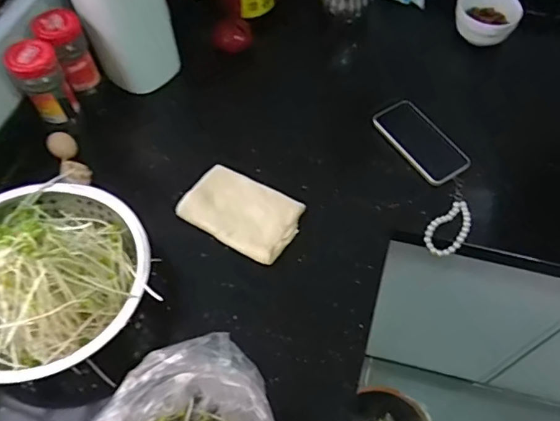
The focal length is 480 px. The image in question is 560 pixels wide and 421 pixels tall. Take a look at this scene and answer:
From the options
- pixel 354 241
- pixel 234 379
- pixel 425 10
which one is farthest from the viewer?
pixel 425 10

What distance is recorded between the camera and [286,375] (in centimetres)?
60.7

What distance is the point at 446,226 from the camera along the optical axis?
730 mm

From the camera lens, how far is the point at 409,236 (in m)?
0.721

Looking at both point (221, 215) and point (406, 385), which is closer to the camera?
point (221, 215)

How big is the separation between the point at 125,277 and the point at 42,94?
0.319 meters

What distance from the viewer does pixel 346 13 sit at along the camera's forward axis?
0.983 metres

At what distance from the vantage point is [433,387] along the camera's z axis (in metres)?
1.431

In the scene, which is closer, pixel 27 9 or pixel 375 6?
pixel 27 9

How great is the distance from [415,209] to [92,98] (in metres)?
0.574

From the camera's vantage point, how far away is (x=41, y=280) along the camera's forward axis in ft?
1.896

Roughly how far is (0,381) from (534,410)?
1.387m

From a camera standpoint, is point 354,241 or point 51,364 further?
point 354,241

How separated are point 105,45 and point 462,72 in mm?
709

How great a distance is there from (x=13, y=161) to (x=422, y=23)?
81.7cm

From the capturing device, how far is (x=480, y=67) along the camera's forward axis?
1.030m

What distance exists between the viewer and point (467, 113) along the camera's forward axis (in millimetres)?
1115

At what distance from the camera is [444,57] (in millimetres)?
1062

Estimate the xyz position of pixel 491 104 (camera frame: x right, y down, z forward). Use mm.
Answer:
(466, -231, 1056)

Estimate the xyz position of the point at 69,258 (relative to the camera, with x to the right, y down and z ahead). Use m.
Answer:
(-0.252, 0.061, 0.608)

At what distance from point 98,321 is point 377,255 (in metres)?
0.385

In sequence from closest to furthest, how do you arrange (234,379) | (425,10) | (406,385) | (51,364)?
(234,379), (51,364), (425,10), (406,385)

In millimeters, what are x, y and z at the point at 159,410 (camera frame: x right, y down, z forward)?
(-125, 210, 499)
